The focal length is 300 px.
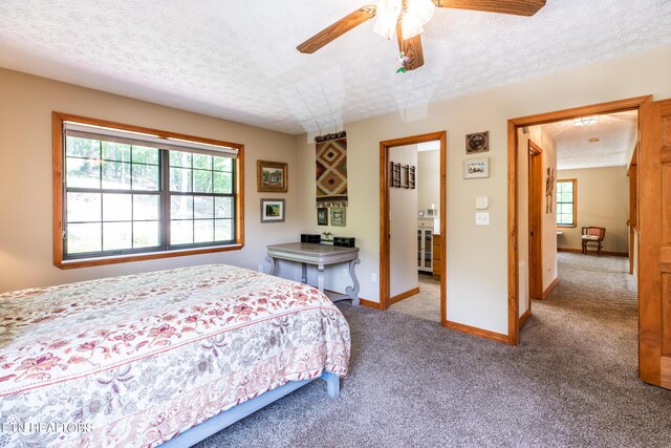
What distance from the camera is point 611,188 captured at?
8.21 meters

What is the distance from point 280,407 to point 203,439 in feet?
1.62

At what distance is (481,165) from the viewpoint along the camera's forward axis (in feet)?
9.73

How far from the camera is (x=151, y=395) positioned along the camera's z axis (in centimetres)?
129

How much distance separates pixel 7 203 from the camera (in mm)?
2471

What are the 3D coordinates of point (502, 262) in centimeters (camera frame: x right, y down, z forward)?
(159, 37, 288)

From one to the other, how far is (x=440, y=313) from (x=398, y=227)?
4.22ft

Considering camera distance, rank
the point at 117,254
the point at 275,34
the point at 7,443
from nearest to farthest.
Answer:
the point at 7,443, the point at 275,34, the point at 117,254

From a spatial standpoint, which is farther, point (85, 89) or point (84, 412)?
point (85, 89)

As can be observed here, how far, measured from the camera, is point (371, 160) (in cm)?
384

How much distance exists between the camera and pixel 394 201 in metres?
4.11

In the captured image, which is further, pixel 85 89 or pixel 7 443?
pixel 85 89

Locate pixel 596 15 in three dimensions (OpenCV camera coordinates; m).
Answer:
(1.56, -1.25, 1.81)

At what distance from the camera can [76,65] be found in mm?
2398

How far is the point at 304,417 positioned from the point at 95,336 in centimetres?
121

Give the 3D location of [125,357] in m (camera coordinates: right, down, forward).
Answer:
(-0.87, 0.55, 1.25)

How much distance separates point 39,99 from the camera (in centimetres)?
259

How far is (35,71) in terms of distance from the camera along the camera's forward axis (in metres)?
2.51

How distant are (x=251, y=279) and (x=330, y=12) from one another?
5.98ft

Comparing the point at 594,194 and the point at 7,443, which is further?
the point at 594,194

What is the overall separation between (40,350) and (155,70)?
2.23 m

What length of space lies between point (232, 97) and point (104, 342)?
8.43 feet

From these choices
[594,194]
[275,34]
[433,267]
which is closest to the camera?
[275,34]
